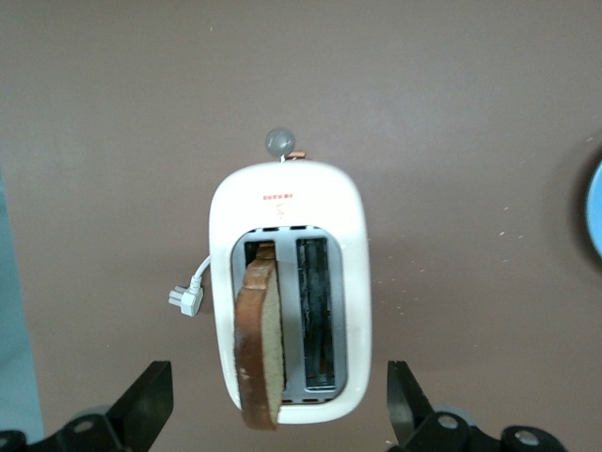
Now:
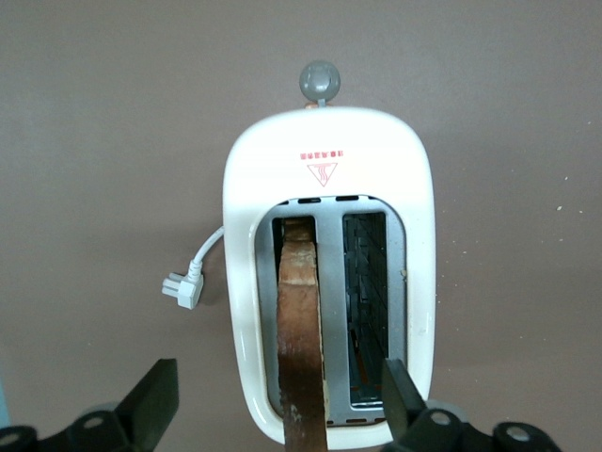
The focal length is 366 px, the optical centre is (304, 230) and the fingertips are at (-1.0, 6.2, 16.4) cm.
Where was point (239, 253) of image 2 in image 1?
[219, 268]
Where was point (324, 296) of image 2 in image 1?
[283, 301]
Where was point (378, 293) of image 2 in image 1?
[326, 300]
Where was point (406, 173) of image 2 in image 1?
[341, 209]
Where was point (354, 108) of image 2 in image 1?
[304, 162]
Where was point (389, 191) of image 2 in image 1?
[328, 222]
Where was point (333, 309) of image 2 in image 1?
[290, 311]
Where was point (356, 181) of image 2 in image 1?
[303, 214]
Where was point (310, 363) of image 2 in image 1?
[254, 340]
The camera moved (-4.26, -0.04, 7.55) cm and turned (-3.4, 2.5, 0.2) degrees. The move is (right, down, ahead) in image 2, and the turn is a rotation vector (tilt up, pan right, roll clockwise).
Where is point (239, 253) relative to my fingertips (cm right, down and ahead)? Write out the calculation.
In image 1: (219, 268)
Lens distortion: small
Without the rotation = (219, 268) rotated by (3.4, -2.5, -0.2) degrees = (202, 247)
Disparity in x = 202 - 239 = -37 px
Pixels from centre = 202 - 304 = -102 px
Depth = (focal length * move right - pixels from centre * move ahead) / disparity = (366 * (-4.26) - (-102) * 7.55) / (-37) = (-1559.16 - (-770.1)) / (-37) = -789.06 / (-37) = 21.3 cm
Right of the camera = (x - centre x) * depth / focal length = (239 - 304) * 21.3 / 366 = -3.8 cm
Down from the camera = (y - centre y) * depth / focal length = (253 - 230) * 21.3 / 366 = 1.3 cm
Offset = (right, down, depth) - fingertips = (-3.8, 1.3, 21.3) - (-1.0, 6.2, 16.4) = (-2.8, -4.9, 4.9) cm
Between the fingers? no
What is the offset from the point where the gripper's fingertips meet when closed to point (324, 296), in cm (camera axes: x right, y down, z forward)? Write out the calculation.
In image 1: (283, 301)
Lens distortion: small
Without the rotation = (283, 301) rotated by (3.4, -2.5, -0.2) degrees = (267, 279)
Disparity in x = 267 - 324 = -57 px
Pixels from centre = 267 - 304 = -37 px
Depth = (focal length * move right - pixels from centre * move ahead) / disparity = (366 * (-4.26) - (-37) * 7.55) / (-57) = (-1559.16 - (-279.35)) / (-57) = -1279.81 / (-57) = 22.5 cm
Right of the camera = (x - centre x) * depth / focal length = (324 - 304) * 22.5 / 366 = 1.2 cm
Down from the camera = (y - centre y) * depth / focal length = (296 - 230) * 22.5 / 366 = 4.1 cm
Offset = (right, down, depth) - fingertips = (1.2, 4.1, 22.5) - (-1.0, 6.2, 16.4) = (2.2, -2.1, 6.1) cm
Between the fingers? no
